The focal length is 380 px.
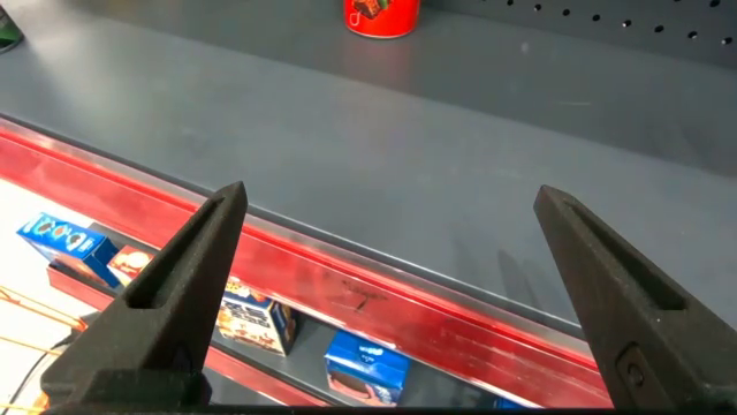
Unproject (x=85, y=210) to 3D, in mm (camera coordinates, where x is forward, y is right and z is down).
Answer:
(229, -170, 3)

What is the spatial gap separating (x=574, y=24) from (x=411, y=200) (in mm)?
253

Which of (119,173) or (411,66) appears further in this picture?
(411,66)

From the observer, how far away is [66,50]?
27.8 centimetres

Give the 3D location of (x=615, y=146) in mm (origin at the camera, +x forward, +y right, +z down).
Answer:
(215, 142, -34)

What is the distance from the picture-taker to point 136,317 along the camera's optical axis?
2.83 inches

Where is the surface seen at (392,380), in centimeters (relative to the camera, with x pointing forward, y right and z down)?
(38.3, 2.6, 17.7)

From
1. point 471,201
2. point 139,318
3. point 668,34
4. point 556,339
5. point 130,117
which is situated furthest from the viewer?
point 668,34

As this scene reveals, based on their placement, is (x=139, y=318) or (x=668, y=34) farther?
(x=668, y=34)

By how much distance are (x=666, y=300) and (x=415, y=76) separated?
0.21 metres

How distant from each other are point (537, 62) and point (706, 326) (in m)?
0.24

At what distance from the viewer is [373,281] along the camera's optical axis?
0.16 metres

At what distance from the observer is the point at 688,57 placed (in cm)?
30.0

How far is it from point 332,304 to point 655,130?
215 millimetres

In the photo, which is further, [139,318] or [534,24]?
[534,24]

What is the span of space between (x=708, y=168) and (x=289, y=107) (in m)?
0.24

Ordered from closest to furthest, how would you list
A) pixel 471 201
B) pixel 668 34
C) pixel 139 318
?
pixel 139 318, pixel 471 201, pixel 668 34

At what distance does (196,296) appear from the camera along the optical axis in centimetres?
8.4

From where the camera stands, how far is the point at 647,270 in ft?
0.28

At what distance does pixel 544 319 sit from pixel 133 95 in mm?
265

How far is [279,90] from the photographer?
0.809 feet

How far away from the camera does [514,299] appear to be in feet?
0.51

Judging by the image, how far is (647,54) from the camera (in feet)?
0.91
